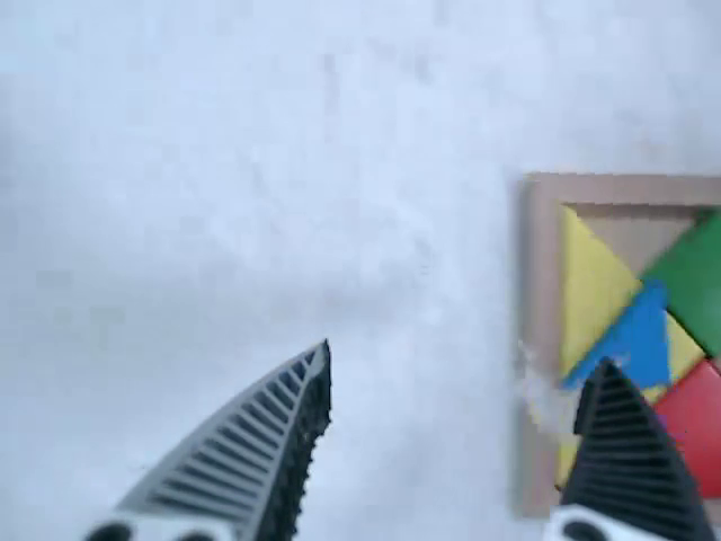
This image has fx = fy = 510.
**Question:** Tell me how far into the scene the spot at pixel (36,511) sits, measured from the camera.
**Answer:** 190 millimeters.

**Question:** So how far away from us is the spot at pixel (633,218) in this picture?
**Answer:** 176 millimeters.

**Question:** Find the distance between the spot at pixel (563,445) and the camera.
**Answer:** 176 millimeters.

